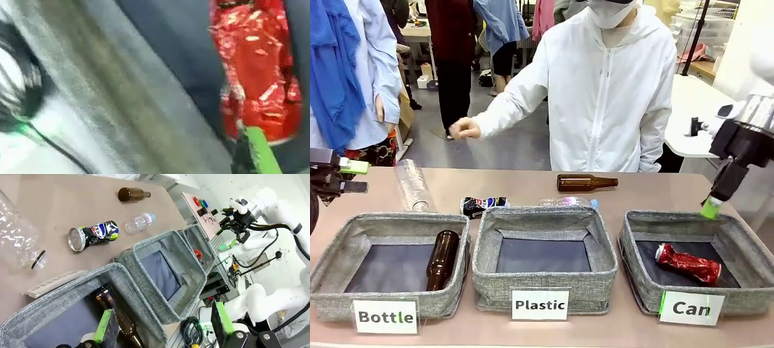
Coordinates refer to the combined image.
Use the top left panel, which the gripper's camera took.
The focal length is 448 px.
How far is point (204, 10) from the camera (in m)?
0.32
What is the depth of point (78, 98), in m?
0.29
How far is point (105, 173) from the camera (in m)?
0.57
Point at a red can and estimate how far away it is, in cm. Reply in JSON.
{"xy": [251, 44], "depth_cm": 26.6}
